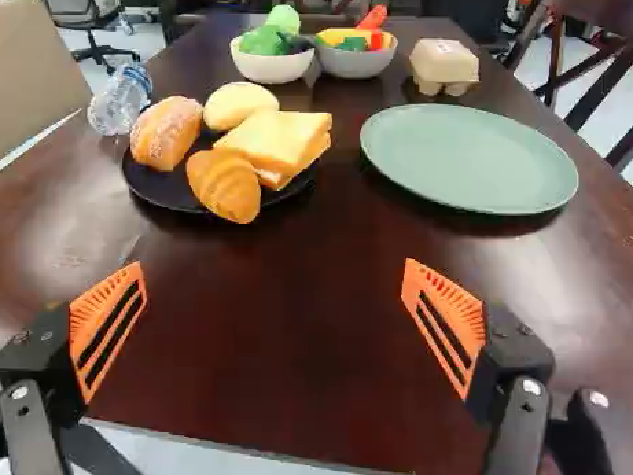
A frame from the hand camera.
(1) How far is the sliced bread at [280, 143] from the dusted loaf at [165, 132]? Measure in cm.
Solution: About 13.9 cm, straight-line.
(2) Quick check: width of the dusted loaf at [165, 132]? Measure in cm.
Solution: Roughly 7.0 cm.
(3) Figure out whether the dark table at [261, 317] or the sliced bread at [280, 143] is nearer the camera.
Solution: the dark table
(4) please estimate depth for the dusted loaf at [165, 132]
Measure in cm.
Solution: 39.0 cm from the camera.
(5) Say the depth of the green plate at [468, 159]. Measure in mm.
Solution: About 414 mm.
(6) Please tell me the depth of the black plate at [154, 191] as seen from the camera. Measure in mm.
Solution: Close to 368 mm.
